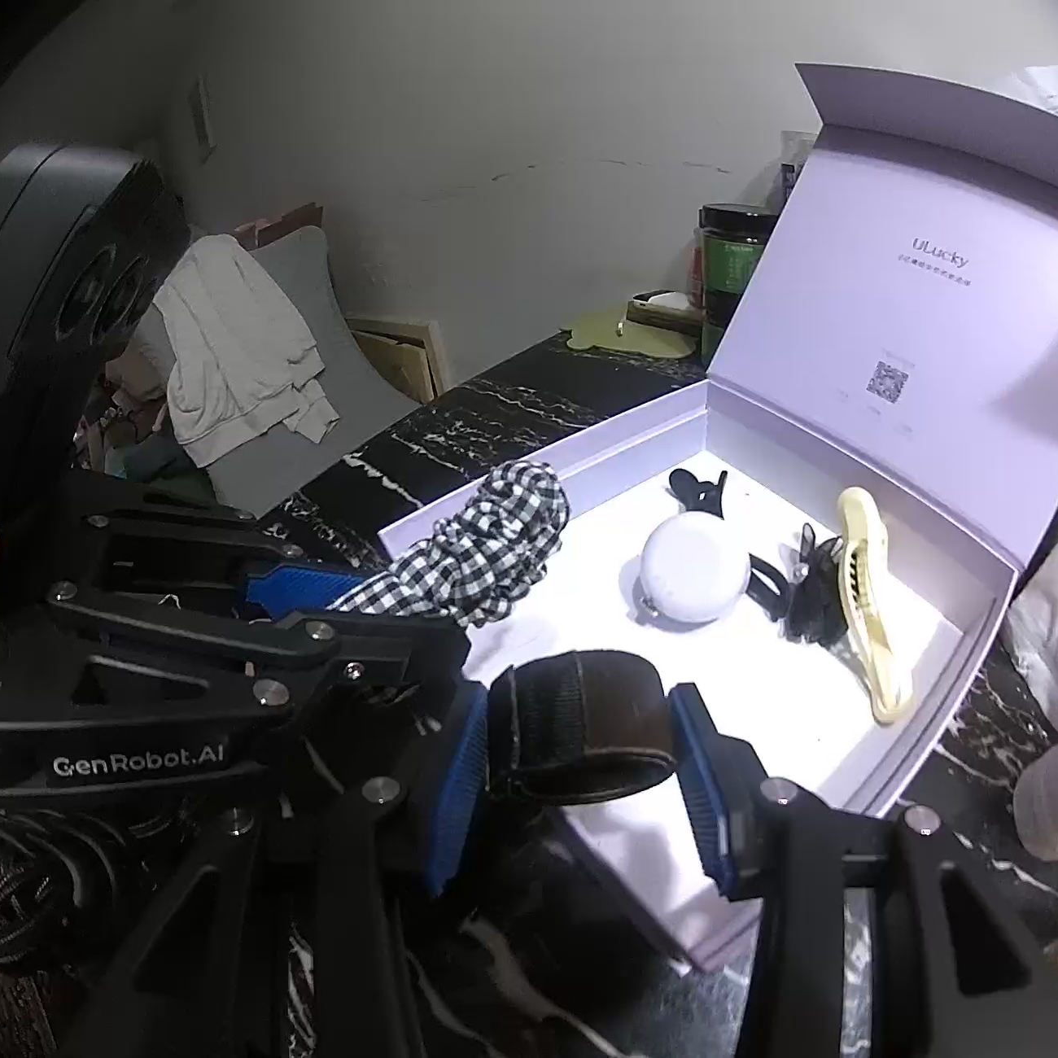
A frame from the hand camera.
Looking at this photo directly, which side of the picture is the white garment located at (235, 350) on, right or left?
left
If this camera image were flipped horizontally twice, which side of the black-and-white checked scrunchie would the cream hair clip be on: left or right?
right
